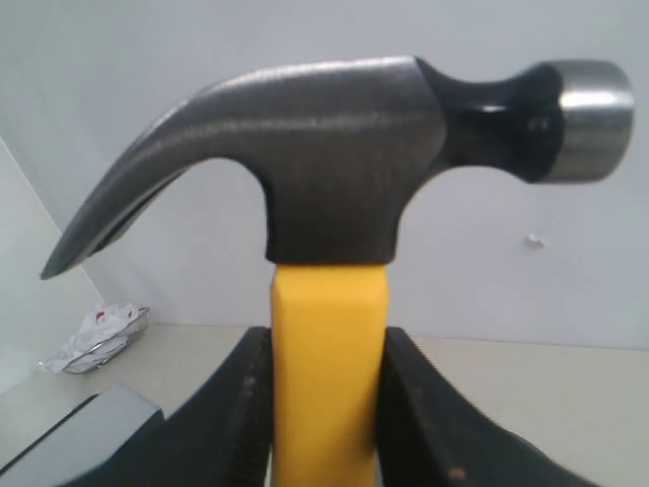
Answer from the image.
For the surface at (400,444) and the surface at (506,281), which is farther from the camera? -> Of the two, the surface at (400,444) and the surface at (506,281), the farther is the surface at (506,281).
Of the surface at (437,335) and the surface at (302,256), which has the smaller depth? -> Between the surface at (437,335) and the surface at (302,256), the one more in the foreground is the surface at (302,256).
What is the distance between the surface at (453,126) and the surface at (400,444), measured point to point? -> Between the surface at (453,126) and the surface at (400,444), the distance is 57 millimeters.
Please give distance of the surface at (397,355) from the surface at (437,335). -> The surface at (437,335) lies at a distance from the surface at (397,355) of about 572 millimeters.
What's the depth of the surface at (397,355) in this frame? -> The surface at (397,355) sits 100 millimeters from the camera.
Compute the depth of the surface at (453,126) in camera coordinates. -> The surface at (453,126) sits 85 millimeters from the camera.
